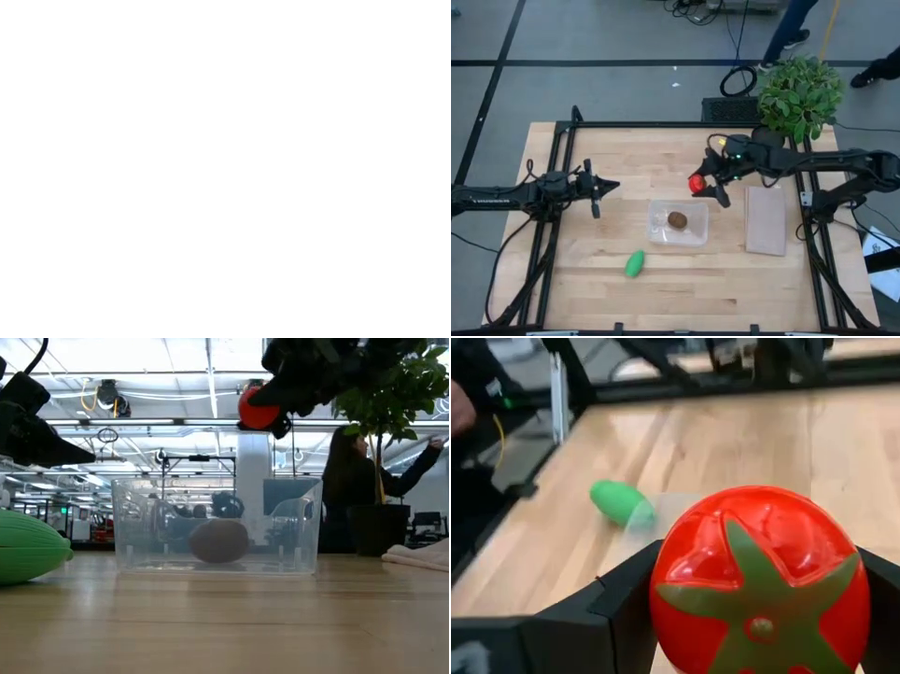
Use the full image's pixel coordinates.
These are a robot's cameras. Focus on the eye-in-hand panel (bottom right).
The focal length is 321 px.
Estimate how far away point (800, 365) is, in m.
0.298
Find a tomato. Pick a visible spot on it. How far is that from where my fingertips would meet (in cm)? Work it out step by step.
Where the fingertips would meet: pixel (748, 550), depth ~ 10.9 cm
Tomato: pixel (760, 579), depth ~ 6.5 cm
Forward = object depth - fingertip depth = 6.5 - 10.9 = -4.4 cm
Right of the fingertips ~ -0.2 cm
Down from the fingertips ~ -0.2 cm
Straight-line distance = sqrt(forward**2 + right**2 + down**2) = sqrt((-4.4)**2 + (-0.2)**2 + (-0.2)**2) = 4.4 cm
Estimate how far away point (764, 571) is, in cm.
6.6
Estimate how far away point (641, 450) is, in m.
0.501
